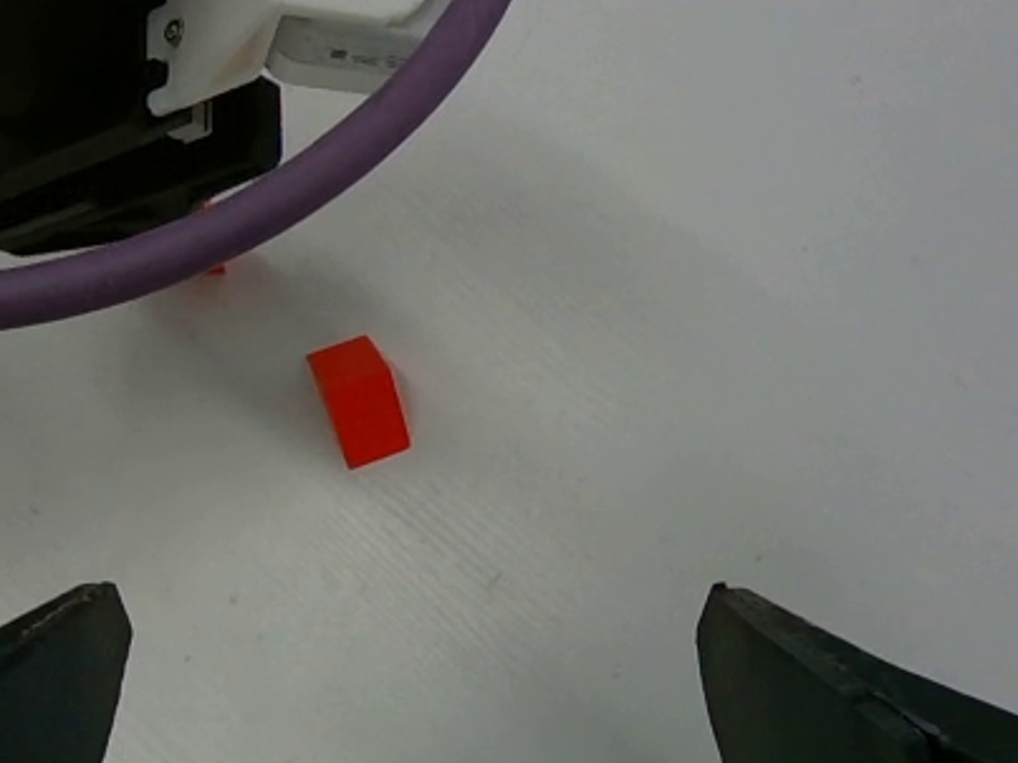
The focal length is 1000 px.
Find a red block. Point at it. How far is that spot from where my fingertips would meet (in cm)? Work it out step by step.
Where the fingertips would meet: at (405, 608), depth ≈ 14.9 cm
Red block: at (354, 377), depth ≈ 35.4 cm
Forward = object depth - fingertip depth = 35.4 - 14.9 = 20.5 cm
Right of the fingertips ≈ -1.8 cm
Down from the fingertips ≈ -5.3 cm
Total distance = √(forward² + right² + down²) = √(20.5² + (-1.8)² + (-5.3)²) = 21.3 cm
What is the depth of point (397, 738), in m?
0.35
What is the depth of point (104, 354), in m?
0.38
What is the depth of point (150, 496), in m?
0.36
